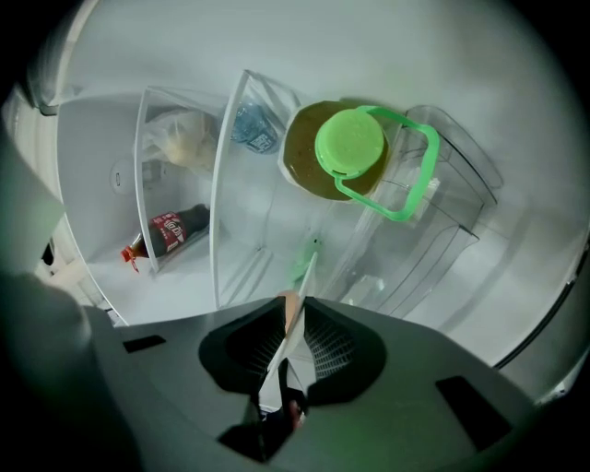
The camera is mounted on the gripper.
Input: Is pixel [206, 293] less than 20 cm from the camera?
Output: no
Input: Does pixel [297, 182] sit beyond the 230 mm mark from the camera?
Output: no
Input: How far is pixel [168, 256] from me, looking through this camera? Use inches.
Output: 12.3 in
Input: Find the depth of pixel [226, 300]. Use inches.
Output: 11.6 in
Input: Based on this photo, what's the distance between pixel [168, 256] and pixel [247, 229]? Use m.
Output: 0.272 m
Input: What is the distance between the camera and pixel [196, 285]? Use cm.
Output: 30.1 cm
